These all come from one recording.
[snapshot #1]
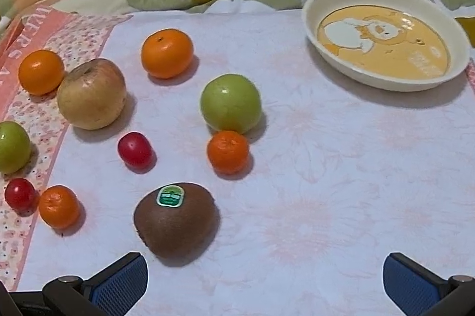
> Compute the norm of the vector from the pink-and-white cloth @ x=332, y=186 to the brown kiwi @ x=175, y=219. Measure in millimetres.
134 millimetres
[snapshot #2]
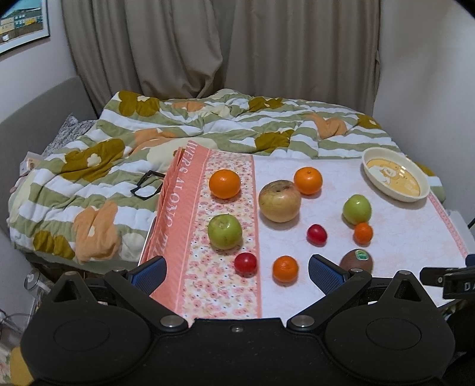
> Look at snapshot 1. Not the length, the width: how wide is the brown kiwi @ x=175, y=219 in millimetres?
62 millimetres
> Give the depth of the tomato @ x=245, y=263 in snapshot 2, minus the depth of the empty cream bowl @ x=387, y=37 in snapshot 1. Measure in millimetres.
-113 millimetres
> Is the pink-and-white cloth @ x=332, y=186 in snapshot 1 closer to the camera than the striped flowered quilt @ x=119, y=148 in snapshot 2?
Yes
